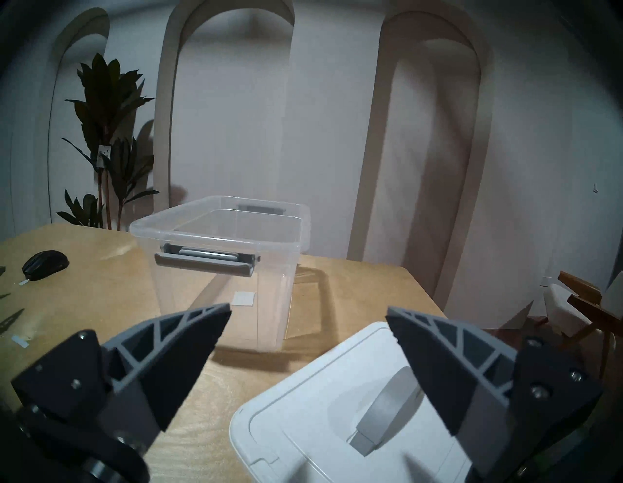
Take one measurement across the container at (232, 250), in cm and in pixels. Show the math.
Actual size ≈ 16.3 cm
Edges: (148, 262), (293, 279)
Size in pixels = √((293 - 148)² + (279 - 262)²) = 146 px
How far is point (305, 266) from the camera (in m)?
0.605
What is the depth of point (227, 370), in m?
0.275
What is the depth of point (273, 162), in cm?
157.3
